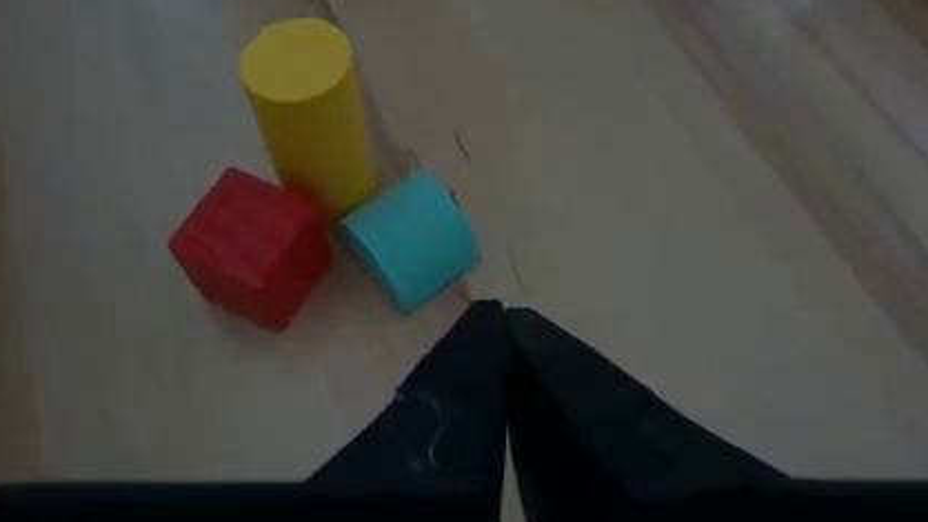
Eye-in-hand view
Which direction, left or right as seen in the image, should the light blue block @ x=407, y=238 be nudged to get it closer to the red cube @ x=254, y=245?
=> Left
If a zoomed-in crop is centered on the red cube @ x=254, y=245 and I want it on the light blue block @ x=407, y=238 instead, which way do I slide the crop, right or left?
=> Right
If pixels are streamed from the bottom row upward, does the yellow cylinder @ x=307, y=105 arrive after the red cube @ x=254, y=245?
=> Yes
